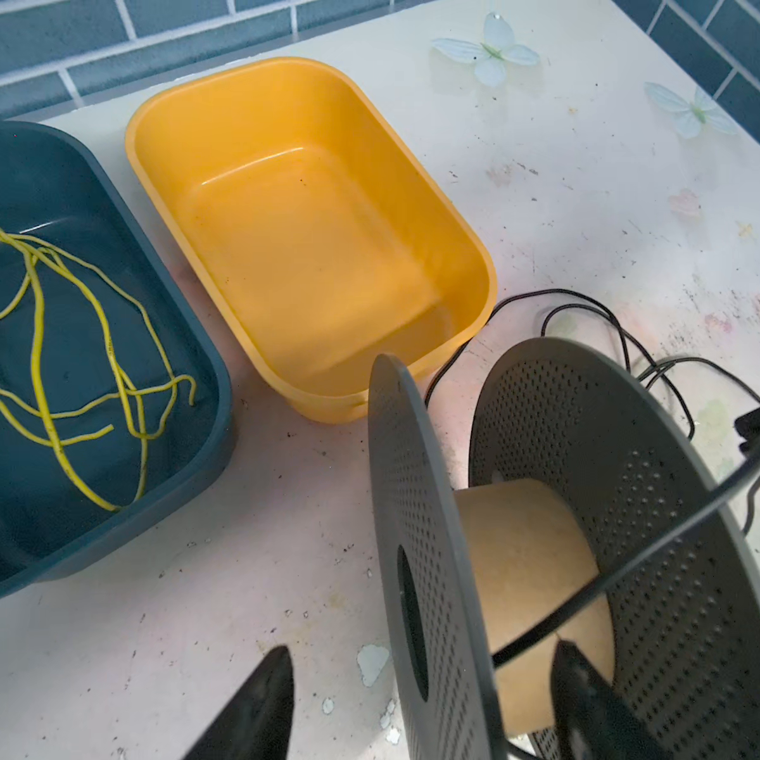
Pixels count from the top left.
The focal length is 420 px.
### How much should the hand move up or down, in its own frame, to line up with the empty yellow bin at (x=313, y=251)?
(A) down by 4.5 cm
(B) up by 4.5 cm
B

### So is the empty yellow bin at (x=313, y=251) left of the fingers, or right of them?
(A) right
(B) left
B

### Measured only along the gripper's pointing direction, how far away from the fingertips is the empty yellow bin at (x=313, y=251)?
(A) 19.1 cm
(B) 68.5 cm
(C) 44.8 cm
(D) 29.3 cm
D

